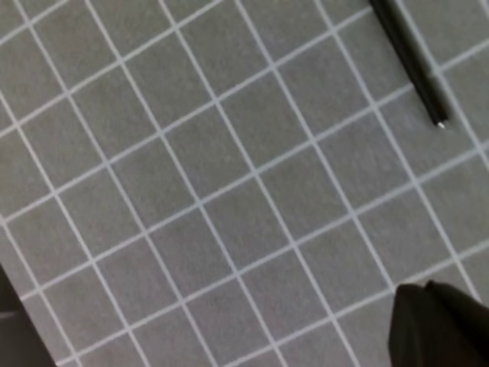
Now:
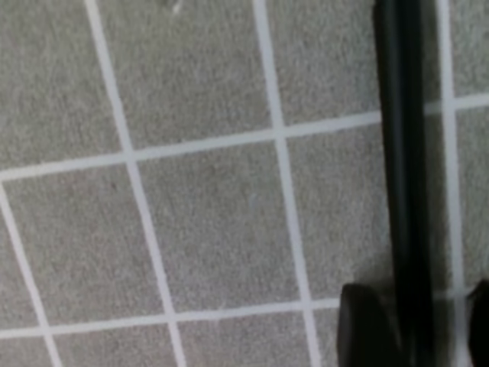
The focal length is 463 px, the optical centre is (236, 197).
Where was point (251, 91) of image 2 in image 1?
[319, 21]
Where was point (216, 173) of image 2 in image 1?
[315, 61]
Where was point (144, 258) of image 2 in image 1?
[293, 115]
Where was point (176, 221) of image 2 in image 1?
[303, 91]
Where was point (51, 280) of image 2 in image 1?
[252, 144]
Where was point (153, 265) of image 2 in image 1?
[298, 117]
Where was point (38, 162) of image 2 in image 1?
[235, 87]
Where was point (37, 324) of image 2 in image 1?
[249, 171]
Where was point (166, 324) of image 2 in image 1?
[312, 146]
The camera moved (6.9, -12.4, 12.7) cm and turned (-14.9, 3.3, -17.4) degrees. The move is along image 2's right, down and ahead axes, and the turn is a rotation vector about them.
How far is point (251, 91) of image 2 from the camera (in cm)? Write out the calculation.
Same point in image 1: (319, 21)
Lens distortion: small
With the camera's turn undone = (319, 21) rotated by (14.9, -3.3, 17.4) degrees = (376, -95)
Shift in y = -95 - 91 = -186 px
Pixels from centre = -95 - 197 = -292 px
Depth = (focal length * move down - pixels from centre * move ahead) / shift = (463 * (-12.4) - (-292) * 12.7) / (-186) = (-5741.2 - (-3708.4)) / (-186) = -2032.8 / (-186) = 10.9 cm
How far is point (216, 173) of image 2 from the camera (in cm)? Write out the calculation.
Same point in image 1: (315, 61)
Lens distortion: small
With the camera's turn undone = (315, 61) rotated by (14.9, -3.3, 17.4) degrees = (355, -49)
Shift in y = -49 - 173 = -222 px
Pixels from centre = -49 - 197 = -246 px
Depth = (focal length * move down - pixels from centre * move ahead) / shift = (463 * (-12.4) - (-246) * 12.7) / (-222) = (-5741.2 - (-3124.2)) / (-222) = -2617 / (-222) = 11.8 cm
